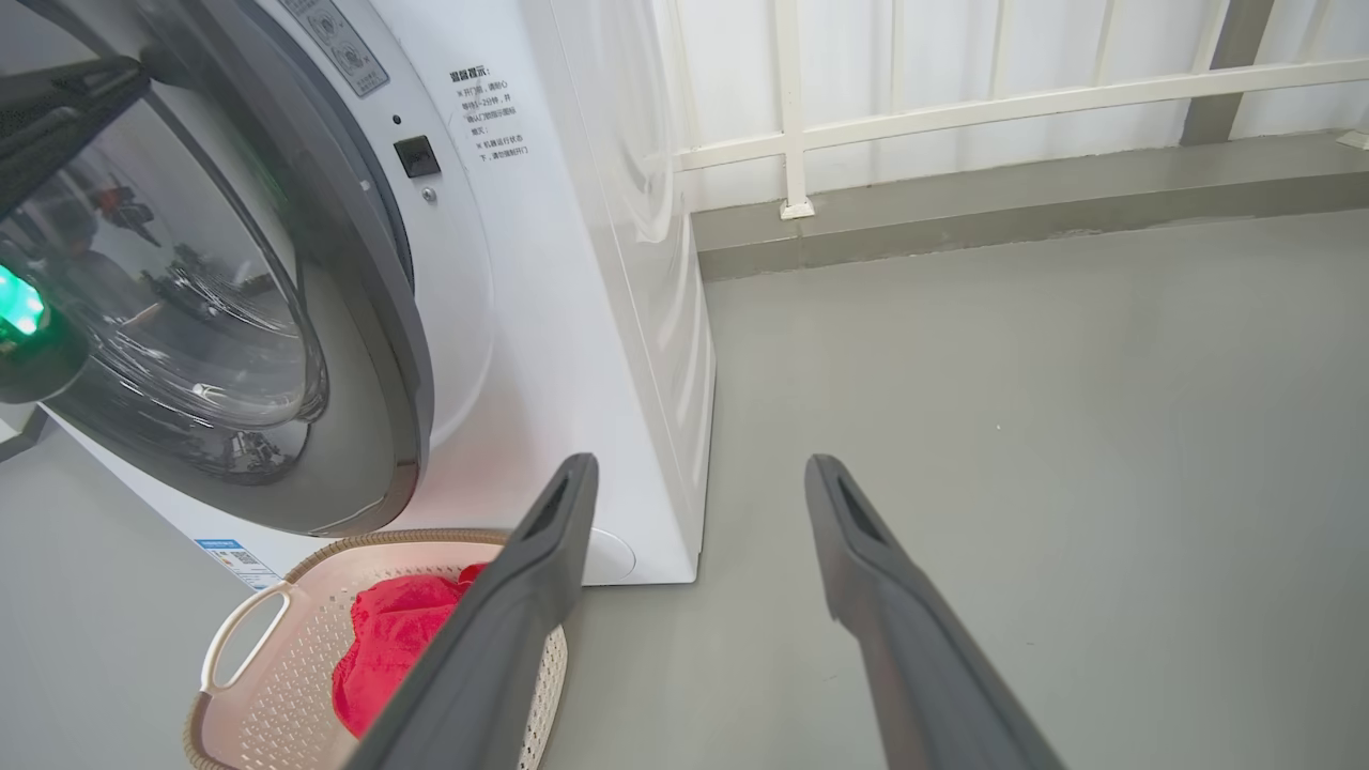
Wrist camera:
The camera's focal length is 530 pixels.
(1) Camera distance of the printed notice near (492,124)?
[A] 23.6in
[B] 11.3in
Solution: B
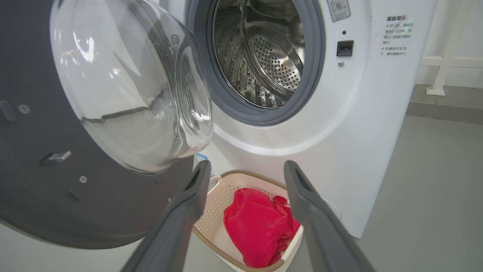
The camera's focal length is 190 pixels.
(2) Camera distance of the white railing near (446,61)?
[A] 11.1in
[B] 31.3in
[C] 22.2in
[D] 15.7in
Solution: B
